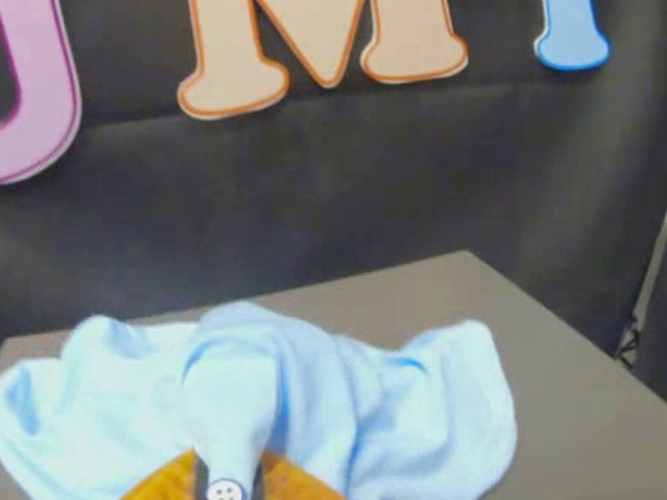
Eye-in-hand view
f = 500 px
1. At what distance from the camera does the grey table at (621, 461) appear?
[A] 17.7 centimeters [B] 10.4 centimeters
A
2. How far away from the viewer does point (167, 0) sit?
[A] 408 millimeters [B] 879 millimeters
A
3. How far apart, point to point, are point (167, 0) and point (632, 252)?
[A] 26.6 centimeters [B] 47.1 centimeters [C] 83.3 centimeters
C
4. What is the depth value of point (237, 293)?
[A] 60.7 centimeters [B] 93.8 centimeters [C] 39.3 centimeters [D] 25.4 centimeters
A
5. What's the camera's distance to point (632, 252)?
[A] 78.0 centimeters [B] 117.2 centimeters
A
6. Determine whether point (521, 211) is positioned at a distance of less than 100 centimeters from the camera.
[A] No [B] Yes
B
